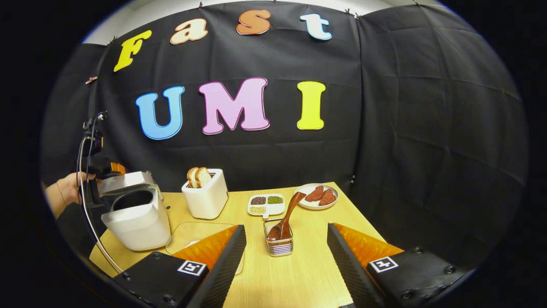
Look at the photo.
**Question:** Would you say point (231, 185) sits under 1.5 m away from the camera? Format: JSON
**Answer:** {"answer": true}

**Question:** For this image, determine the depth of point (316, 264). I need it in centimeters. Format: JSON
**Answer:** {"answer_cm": 33.6}

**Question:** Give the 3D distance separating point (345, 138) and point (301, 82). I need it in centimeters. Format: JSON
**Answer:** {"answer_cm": 43.8}

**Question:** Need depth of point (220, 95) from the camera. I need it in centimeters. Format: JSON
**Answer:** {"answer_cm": 77.6}

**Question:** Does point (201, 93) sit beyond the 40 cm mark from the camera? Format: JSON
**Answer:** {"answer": true}

